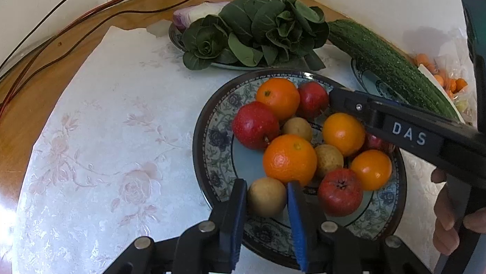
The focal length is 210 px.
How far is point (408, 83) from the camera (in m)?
0.212
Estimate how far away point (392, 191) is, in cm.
14.9
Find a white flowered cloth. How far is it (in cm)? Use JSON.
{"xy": [110, 174], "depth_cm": 12.1}
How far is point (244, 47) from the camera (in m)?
0.184
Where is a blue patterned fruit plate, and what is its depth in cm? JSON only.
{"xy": [220, 160], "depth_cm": 14.0}
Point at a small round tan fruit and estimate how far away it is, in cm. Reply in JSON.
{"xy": [266, 192], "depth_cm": 11.1}
